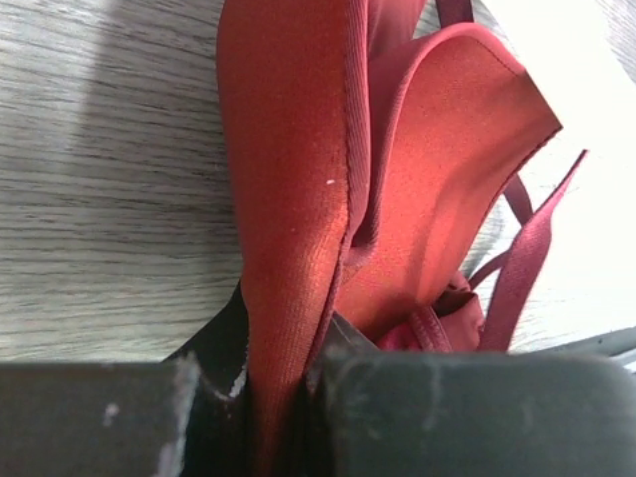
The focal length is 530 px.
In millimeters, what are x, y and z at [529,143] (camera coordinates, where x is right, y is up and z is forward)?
(71, 32, 179)

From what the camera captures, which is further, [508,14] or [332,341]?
[508,14]

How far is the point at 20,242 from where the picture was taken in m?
0.116

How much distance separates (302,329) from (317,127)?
29 mm

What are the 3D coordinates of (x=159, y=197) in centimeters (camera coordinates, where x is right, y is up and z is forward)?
(-4.2, 1.1, 13.5)

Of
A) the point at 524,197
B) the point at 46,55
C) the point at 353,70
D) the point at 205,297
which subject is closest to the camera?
the point at 353,70

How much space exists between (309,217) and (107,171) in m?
0.073

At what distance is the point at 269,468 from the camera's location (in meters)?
0.074

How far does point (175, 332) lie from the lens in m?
0.150

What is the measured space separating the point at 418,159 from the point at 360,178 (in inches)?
3.76

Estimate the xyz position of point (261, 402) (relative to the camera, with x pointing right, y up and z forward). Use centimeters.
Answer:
(-0.8, -2.3, 7.5)

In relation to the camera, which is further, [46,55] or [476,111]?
[476,111]

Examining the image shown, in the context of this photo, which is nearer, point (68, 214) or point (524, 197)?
point (68, 214)

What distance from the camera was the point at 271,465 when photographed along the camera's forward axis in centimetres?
7.4

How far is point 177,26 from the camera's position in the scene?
0.412 ft

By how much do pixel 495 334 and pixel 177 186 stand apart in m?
0.110

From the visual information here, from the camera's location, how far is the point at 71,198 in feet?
0.396

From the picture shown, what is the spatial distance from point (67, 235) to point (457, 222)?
126 millimetres

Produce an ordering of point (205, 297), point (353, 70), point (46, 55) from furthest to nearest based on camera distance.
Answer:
1. point (205, 297)
2. point (46, 55)
3. point (353, 70)

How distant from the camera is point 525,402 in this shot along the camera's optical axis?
34mm

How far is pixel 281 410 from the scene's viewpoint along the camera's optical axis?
0.075 m

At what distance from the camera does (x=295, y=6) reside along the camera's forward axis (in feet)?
0.253
